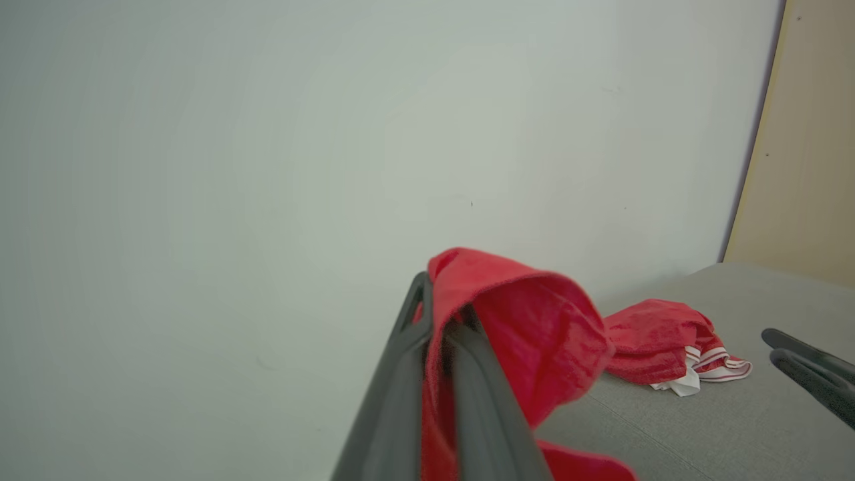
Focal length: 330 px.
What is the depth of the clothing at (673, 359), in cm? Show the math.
Actual size ~ 13.4 cm
Edge pixels: (665, 389), (688, 306)
Size in the image = sqrt((688 - 665)**2 + (389 - 306)**2) = 86 px
Depth = focal length * actual size / size in the image = 330 * 13.4 / 86 = 51.4 cm
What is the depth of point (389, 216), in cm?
57.1
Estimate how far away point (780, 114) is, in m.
1.18
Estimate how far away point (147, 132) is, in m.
0.38
